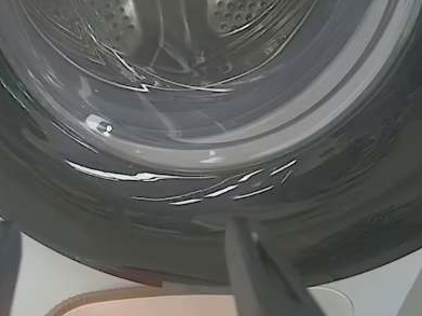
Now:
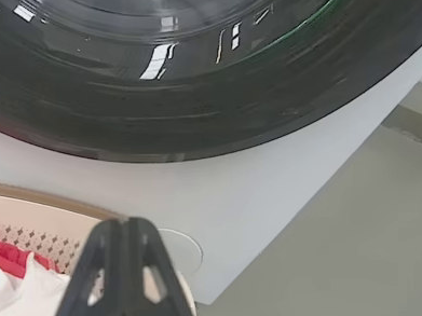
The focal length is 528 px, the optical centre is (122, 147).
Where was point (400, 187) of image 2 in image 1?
out of view
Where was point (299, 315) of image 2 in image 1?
out of view
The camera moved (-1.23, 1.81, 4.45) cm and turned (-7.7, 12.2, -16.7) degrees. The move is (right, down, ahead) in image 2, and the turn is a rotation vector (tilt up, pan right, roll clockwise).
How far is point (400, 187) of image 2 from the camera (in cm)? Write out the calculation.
Match in image 1: out of view, so can't triangulate
Depth by eye ~ 111.4 cm
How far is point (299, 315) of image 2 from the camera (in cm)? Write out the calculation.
Match in image 1: out of view, so can't triangulate
Depth by eye ~ 71.2 cm
